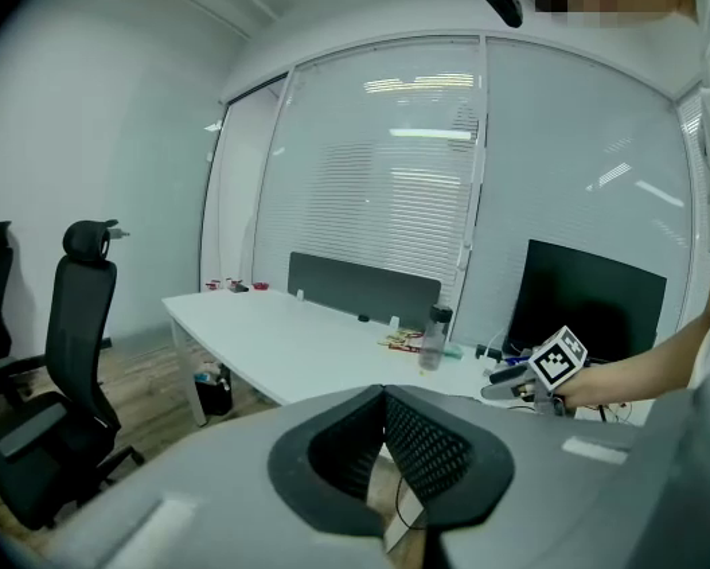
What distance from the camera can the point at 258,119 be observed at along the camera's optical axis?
135.0 centimetres

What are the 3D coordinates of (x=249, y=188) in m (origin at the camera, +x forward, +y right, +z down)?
(1.416, -0.822, -0.726)

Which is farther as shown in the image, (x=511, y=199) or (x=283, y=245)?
(x=283, y=245)

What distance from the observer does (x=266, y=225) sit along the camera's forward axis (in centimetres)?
127.4

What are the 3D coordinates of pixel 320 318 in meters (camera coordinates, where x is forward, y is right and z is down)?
(0.916, -0.157, 0.152)

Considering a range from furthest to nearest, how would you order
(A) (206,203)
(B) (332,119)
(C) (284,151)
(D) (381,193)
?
(A) (206,203) → (C) (284,151) → (B) (332,119) → (D) (381,193)

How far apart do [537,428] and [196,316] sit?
3.205ft

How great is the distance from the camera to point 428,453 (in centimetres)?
6.0

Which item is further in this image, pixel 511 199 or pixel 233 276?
pixel 233 276

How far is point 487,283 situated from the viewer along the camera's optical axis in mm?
722

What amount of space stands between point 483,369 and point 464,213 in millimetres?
619

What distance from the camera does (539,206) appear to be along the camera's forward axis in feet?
1.934

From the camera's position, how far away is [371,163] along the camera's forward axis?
92.4 cm

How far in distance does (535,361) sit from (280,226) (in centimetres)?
132.9

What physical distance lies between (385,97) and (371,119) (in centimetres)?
15.3

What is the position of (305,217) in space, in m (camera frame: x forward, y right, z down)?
(1.126, -0.284, -0.382)

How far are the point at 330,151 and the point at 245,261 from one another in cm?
98.3

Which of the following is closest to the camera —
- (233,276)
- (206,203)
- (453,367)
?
(453,367)

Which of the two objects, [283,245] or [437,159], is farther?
[283,245]

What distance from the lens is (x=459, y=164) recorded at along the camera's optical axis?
29.02 inches

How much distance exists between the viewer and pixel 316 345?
2.194 ft

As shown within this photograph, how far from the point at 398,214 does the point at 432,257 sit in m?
0.253

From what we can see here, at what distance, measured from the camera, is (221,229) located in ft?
5.379
